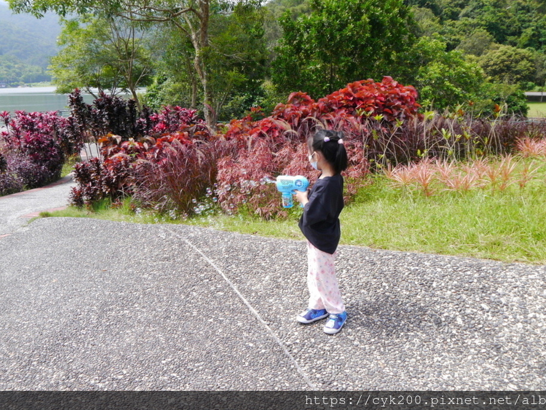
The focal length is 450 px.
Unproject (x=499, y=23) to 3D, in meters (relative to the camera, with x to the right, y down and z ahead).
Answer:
(20.08, -16.11, 40.04)

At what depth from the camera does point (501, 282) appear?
9.90ft

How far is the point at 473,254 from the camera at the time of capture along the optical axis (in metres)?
3.42

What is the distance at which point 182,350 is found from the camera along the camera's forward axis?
2.75m

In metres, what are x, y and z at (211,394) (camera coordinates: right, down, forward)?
(-0.33, 1.01, 2.36)

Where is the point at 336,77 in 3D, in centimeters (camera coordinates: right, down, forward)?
(161, -323, 1133)

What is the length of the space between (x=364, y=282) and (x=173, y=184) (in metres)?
3.14

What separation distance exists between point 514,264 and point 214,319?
214 cm

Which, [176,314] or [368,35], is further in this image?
[368,35]

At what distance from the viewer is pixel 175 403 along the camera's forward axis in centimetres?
229

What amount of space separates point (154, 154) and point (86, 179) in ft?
4.28

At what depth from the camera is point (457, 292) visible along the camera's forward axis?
3.00m

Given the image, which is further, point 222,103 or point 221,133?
point 222,103

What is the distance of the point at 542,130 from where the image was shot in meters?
7.57

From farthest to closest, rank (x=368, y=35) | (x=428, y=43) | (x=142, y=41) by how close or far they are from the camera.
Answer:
(x=142, y=41), (x=428, y=43), (x=368, y=35)

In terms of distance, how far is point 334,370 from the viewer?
2518mm

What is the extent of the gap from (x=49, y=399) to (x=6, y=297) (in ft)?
5.28

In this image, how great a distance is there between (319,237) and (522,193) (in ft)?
9.55

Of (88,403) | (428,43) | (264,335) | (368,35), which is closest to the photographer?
(88,403)

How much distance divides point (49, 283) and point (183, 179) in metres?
2.25

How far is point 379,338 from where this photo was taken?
9.05 feet

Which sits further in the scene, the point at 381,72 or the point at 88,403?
the point at 381,72

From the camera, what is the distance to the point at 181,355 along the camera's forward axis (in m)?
2.70
